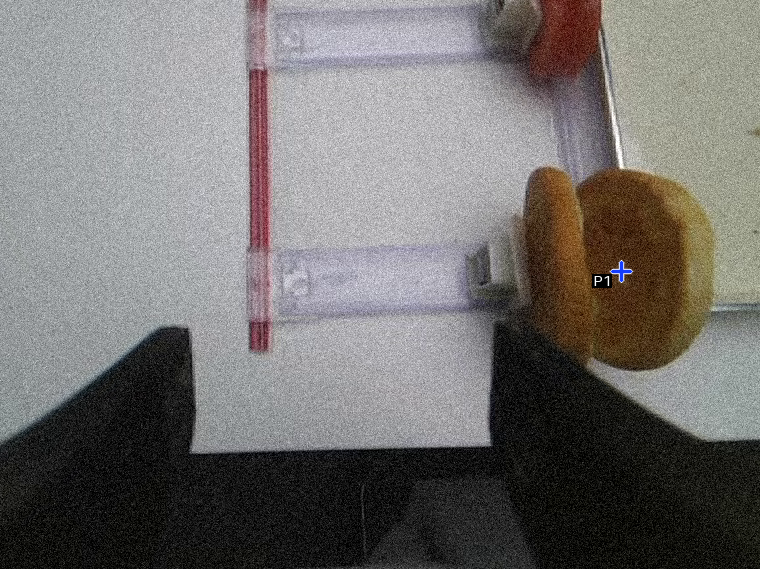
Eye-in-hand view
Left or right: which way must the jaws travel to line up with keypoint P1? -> right
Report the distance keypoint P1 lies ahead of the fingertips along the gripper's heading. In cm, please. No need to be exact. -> about 15 cm
